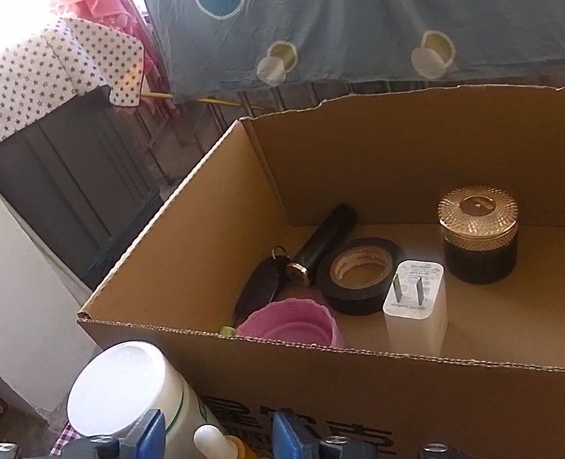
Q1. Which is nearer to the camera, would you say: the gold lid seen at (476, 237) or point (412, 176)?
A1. The gold lid seen at (476, 237).

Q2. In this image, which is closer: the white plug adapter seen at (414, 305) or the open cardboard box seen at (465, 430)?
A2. The open cardboard box.

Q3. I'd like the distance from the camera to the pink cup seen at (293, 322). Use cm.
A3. 29.0 cm.

